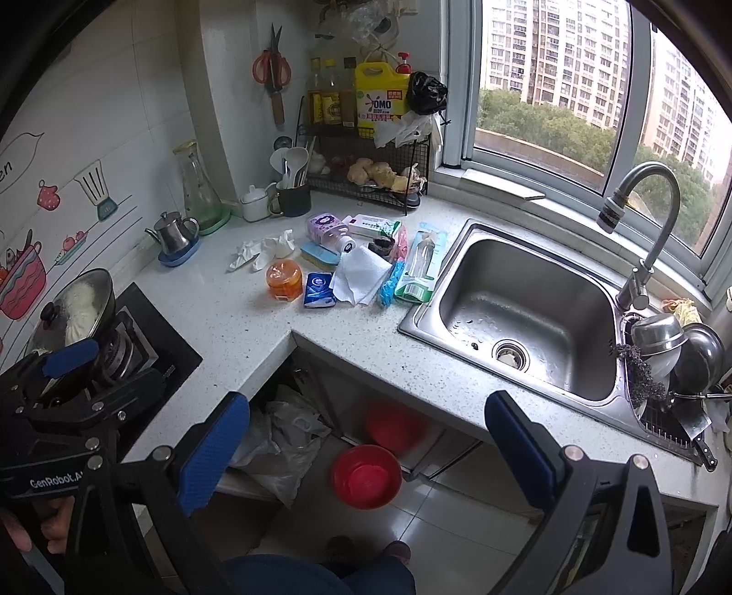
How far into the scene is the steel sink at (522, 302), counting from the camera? 66.9 cm
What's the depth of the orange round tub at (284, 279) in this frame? 45.2 cm
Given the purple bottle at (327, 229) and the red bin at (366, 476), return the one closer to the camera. The purple bottle
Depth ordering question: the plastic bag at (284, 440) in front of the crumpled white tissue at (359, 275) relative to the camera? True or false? False
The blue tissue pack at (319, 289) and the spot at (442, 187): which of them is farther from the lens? The spot at (442, 187)
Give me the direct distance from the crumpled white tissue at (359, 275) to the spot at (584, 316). 58.0 cm
